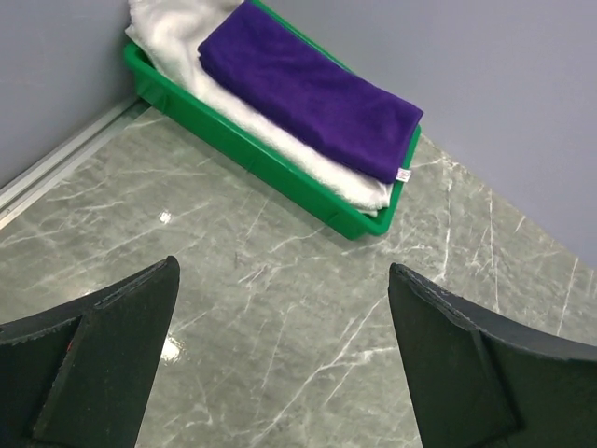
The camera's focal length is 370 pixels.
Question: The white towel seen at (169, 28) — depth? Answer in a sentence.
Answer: The white towel seen at (169, 28) appears at a camera distance of 16 inches.

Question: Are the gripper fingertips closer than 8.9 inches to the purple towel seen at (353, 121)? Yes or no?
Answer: No.

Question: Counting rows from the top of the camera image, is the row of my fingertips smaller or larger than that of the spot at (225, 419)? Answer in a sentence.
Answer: The row number is smaller for the fingertips.

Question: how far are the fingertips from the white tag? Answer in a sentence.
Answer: The straight-line distance between the gripper tips and the white tag is 15 inches.

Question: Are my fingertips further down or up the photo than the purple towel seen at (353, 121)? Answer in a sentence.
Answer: In the photo, the fingertips appear further down.

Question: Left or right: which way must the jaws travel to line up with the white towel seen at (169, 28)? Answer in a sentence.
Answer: Relative to the gripper, the white towel seen at (169, 28) is on the left.

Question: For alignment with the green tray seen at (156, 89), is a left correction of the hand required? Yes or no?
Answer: Yes.

